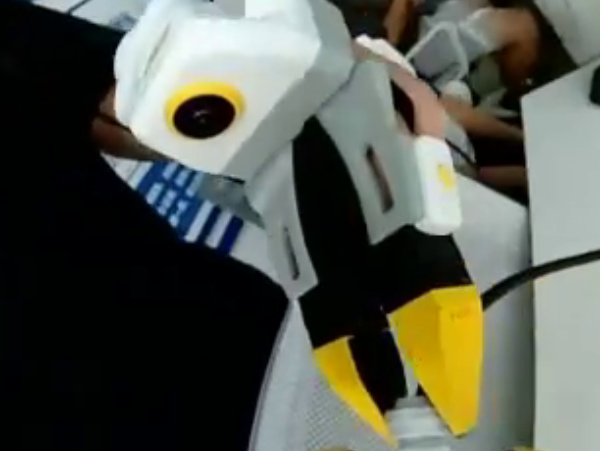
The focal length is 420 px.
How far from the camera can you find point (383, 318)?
0.449 ft

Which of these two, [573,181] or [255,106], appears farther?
[573,181]

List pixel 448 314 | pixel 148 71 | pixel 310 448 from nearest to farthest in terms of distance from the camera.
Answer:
pixel 448 314, pixel 148 71, pixel 310 448

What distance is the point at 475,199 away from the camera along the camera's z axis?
14.83 inches

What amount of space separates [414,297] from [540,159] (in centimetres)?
36.9

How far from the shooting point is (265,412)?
262 millimetres

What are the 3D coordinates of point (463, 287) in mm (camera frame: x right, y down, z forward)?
(49, 19, 117)

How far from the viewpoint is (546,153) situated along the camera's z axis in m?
0.392

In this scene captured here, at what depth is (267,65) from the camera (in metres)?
0.126

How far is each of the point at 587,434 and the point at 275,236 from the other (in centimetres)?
23.2

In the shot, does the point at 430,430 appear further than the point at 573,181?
No

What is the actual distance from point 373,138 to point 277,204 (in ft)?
0.189

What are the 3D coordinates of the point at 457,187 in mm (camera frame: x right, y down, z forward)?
(150, -38, 378)

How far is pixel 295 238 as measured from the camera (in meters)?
0.166

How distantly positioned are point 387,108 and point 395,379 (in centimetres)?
9.4

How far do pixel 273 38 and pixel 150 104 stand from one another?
46mm

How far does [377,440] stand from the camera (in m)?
0.266

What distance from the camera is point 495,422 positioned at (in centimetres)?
27.0

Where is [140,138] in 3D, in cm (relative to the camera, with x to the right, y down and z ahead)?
(-5.9, -3.1, 14.0)

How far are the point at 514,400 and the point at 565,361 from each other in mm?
58

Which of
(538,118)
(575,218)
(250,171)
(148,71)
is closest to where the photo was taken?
(148,71)

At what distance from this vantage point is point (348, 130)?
144 mm

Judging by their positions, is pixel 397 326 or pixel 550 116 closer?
pixel 397 326
